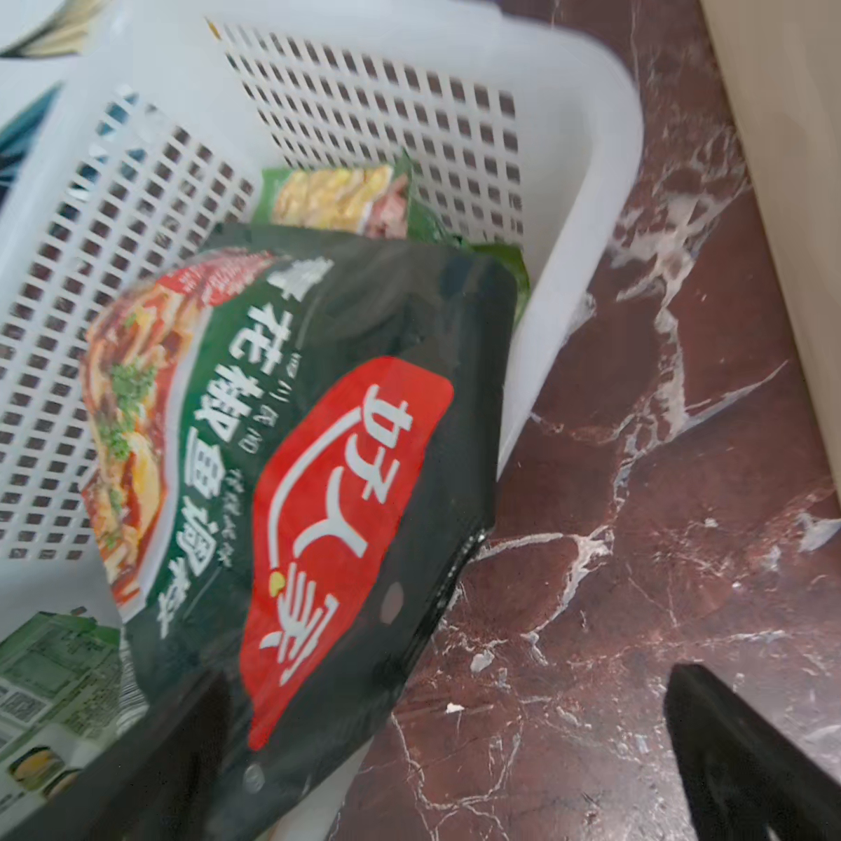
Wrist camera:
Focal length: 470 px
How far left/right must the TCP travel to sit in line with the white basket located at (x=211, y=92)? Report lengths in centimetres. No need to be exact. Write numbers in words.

thirteen centimetres to the left

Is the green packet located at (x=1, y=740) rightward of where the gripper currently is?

nope

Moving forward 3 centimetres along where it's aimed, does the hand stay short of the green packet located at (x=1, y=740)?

yep

